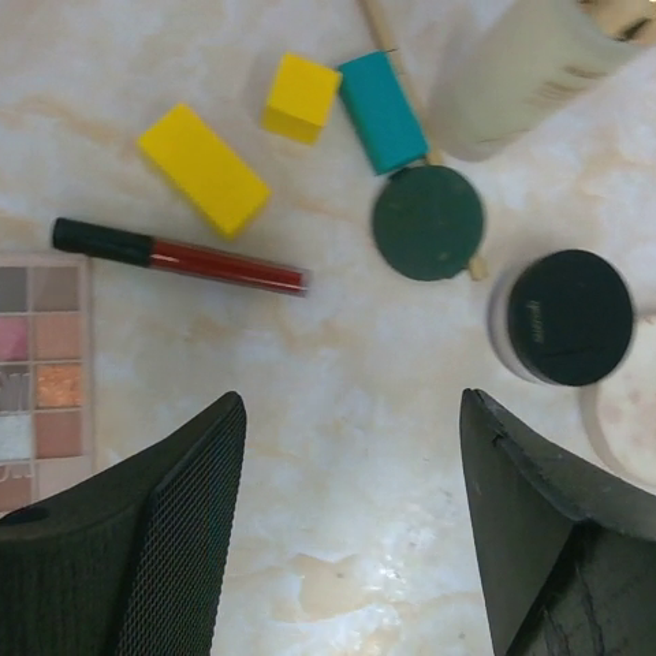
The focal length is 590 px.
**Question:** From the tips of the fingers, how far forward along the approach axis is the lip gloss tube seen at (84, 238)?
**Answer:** 94 mm

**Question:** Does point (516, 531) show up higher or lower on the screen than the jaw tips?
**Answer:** Lower

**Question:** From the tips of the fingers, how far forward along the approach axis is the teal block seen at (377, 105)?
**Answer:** 163 mm

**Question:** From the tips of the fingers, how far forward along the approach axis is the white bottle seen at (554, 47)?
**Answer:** 110 mm

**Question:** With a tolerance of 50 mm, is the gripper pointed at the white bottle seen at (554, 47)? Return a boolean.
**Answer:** False

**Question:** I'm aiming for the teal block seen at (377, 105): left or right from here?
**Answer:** Right

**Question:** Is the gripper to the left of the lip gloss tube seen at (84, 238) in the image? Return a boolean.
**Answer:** False

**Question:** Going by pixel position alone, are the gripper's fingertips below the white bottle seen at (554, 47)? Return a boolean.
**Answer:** True

